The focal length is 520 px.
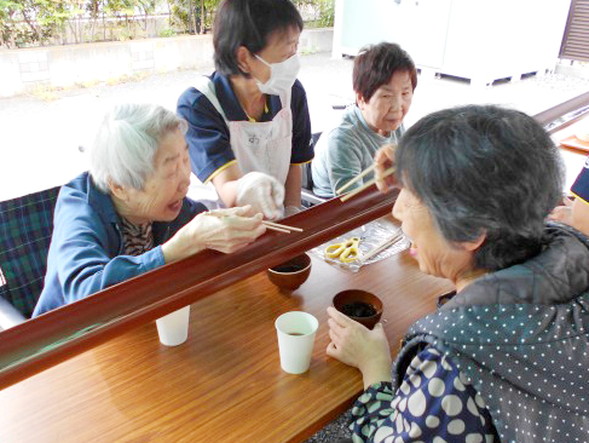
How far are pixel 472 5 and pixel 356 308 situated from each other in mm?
8281

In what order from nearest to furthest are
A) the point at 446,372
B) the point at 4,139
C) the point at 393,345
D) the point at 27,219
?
the point at 446,372, the point at 393,345, the point at 27,219, the point at 4,139

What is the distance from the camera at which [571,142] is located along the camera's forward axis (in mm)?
3066

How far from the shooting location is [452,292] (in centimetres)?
163

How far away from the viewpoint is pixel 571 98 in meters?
1.82

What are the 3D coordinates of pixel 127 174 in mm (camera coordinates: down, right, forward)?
(-142, -511, 1619)

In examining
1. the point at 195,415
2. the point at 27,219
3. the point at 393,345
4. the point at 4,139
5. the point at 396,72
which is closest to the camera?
the point at 195,415

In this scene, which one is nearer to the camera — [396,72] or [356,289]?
[356,289]

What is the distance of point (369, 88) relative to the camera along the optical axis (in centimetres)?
251

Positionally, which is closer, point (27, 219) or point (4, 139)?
point (27, 219)

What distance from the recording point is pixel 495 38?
857 centimetres

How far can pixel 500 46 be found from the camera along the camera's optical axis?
8.71 meters

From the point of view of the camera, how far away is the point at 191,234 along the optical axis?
48.3 inches

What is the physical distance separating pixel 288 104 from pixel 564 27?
952 cm

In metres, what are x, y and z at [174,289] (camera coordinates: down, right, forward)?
(0.10, -0.18, 0.80)

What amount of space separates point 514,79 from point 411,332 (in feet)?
31.6

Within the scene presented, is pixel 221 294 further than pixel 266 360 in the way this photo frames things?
Yes

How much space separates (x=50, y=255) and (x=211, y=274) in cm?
101

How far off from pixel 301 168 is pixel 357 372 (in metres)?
1.59

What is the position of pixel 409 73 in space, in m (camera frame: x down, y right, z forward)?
(-0.70, 0.55, 2.49)

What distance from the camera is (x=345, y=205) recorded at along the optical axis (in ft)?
3.47

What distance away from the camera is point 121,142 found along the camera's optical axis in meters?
1.60

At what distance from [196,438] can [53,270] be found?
779mm
